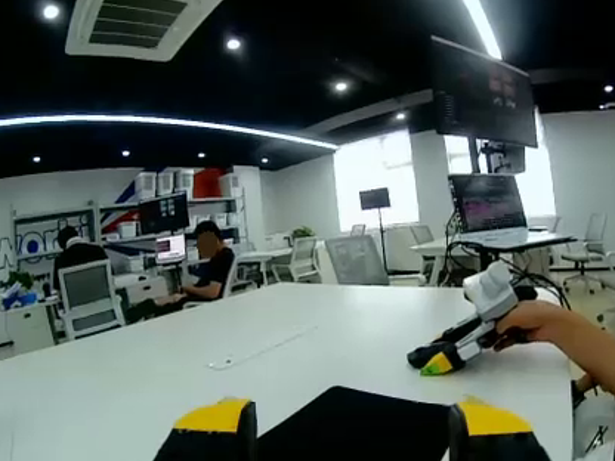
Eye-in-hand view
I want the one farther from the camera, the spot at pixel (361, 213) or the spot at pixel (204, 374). spot at pixel (361, 213)
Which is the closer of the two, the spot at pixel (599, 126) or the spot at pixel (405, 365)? spot at pixel (405, 365)
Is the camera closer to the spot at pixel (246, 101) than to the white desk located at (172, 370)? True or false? false
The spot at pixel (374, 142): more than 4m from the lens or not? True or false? true
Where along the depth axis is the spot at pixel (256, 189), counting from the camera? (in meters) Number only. 6.36
